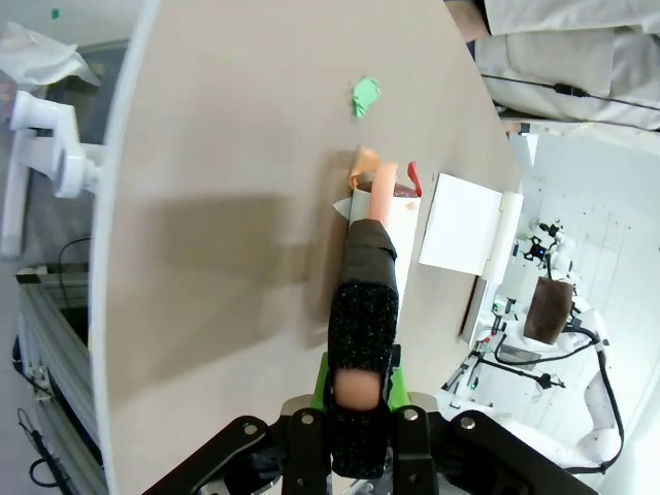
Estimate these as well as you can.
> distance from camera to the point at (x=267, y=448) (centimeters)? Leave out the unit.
8.9
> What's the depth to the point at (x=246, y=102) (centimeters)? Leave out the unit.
15.6
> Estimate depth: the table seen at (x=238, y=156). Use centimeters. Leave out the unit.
16.2
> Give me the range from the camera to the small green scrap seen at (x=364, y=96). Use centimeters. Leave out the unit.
23.0
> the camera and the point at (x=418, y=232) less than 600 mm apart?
Yes.
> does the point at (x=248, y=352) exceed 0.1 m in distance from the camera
Yes.
